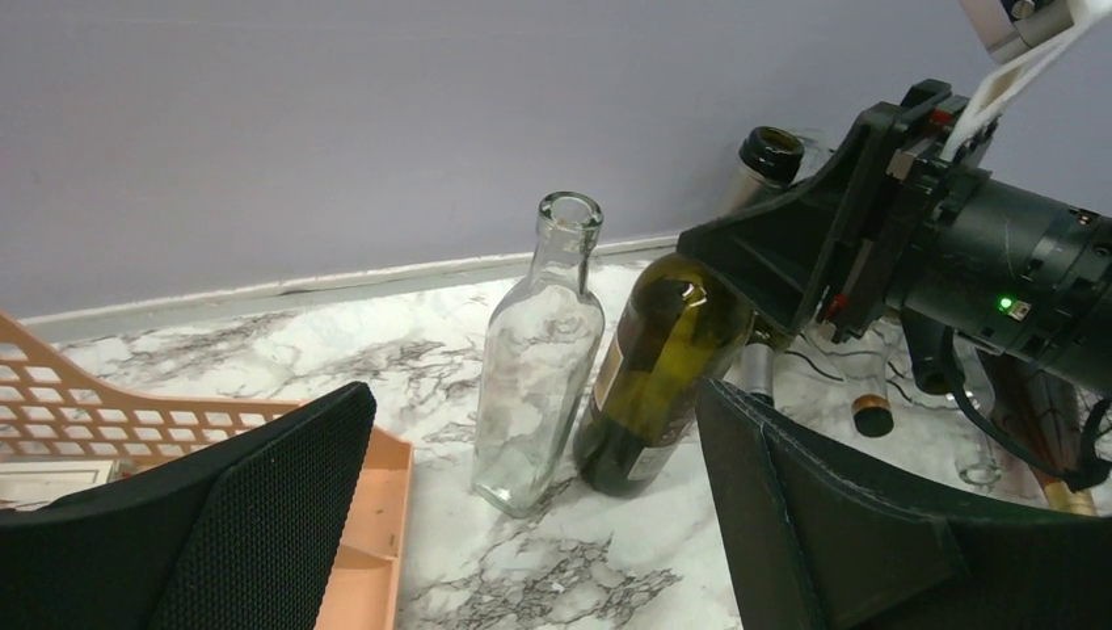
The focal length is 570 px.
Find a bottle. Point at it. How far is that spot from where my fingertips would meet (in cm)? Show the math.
Where the fingertips would meet: pixel (533, 393), depth ≈ 14.9 cm
Bottle: pixel (546, 320), depth ≈ 28.9 cm
Forward = object depth - fingertip depth = 28.9 - 14.9 = 14.0 cm
Right of the fingertips ≈ 0.0 cm
Down from the fingertips ≈ -1.9 cm
Straight-line distance = sqrt(forward^2 + right^2 + down^2) = sqrt(14.0^2 + 0.0^2 + (-1.9)^2) = 14.1 cm
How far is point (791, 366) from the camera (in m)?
0.572
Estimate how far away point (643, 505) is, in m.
0.445
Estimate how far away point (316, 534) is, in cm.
11.4
